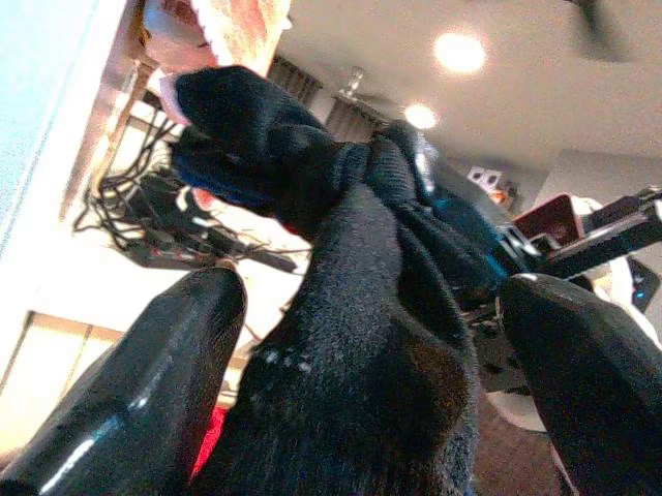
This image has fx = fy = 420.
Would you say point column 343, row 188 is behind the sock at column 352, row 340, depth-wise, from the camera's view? Yes.
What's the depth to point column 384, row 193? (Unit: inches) Approx. 4.5 inches.
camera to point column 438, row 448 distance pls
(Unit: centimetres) Approx. 7.4 centimetres.
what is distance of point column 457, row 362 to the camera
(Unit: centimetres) Approx. 8.4 centimetres.
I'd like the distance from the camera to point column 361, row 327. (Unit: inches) Approx. 3.2 inches.
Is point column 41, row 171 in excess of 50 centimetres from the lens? No.
